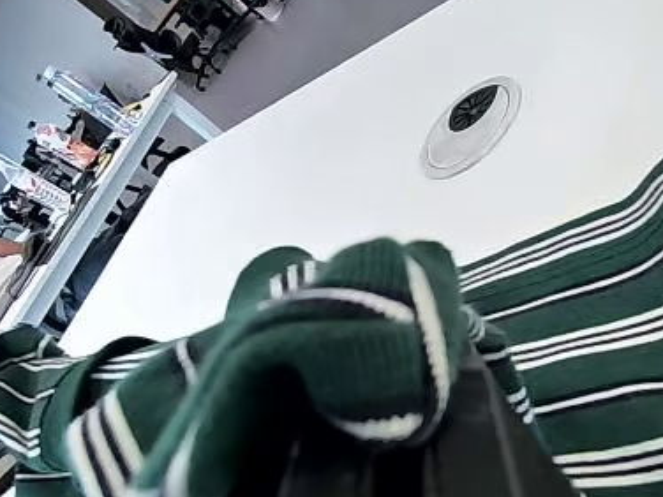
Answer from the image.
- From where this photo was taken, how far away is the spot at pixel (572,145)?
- 265 mm
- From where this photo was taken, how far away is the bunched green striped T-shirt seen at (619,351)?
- 169 mm
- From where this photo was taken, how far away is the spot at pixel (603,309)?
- 184 mm
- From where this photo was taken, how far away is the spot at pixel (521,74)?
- 335 mm
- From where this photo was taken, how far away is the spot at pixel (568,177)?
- 252 mm
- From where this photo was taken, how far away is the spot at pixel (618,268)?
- 189 mm
